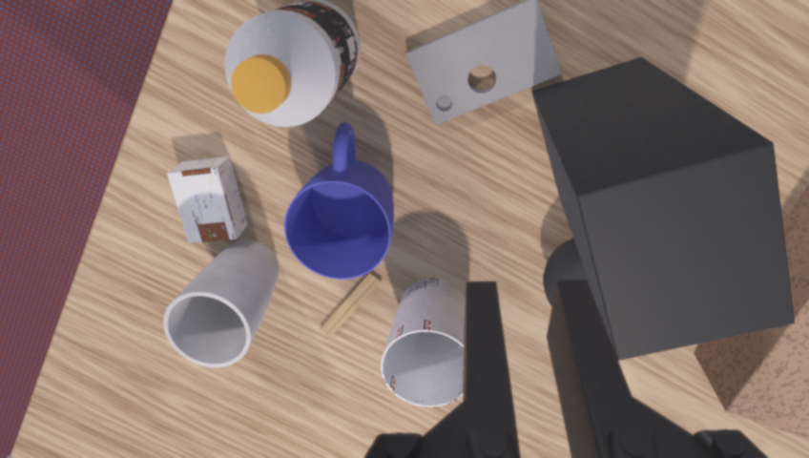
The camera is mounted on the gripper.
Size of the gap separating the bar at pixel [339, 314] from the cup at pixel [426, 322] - 0.9 inches
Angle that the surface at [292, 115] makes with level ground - 53 degrees
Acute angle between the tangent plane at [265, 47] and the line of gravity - 37 degrees
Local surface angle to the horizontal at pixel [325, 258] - 87 degrees
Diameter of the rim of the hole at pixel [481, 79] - 0.8 inches
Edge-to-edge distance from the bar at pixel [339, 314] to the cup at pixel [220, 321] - 2.2 inches
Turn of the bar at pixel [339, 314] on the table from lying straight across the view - 52 degrees
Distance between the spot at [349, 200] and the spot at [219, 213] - 4.0 inches
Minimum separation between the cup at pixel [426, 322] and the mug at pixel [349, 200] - 1.9 inches
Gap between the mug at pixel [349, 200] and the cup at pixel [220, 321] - 1.7 inches
